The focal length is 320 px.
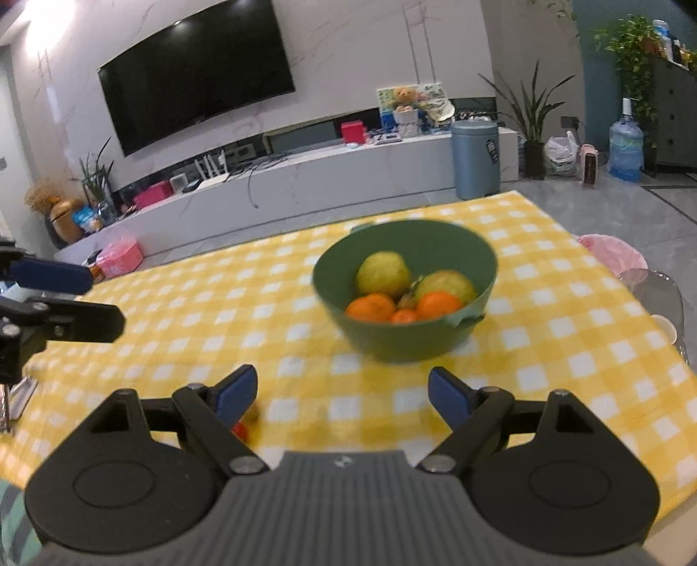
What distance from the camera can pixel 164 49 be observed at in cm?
127.0

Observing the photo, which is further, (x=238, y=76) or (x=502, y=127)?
(x=502, y=127)

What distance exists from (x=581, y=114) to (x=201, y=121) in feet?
8.249

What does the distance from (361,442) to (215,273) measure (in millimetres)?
432

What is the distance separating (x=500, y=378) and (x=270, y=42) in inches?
72.92

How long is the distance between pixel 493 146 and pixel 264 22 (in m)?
1.361

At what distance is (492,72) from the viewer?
149.0 centimetres

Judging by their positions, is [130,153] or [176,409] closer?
[176,409]

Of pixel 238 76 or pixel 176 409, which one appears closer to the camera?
pixel 176 409

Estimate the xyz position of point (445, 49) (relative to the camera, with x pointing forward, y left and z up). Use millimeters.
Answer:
(1431, -591, 1418)

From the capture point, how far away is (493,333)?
0.323 m

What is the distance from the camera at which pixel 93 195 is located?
5.796 ft

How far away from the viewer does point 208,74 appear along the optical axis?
1419 millimetres

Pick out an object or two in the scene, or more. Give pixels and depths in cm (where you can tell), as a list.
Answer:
- pink bin (609,257): 67.1 cm
- small red fruit (239,430)
- green bowl (404,343): 27.5 cm
- yellow checked cloth (196,313): 47.6 cm
- cup (666,330)

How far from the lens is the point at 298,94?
1.606 meters

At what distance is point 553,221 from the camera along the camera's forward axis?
0.476 meters

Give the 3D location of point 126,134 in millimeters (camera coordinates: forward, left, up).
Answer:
(1567, 1394, 1026)

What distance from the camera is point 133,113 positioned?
1.490 m
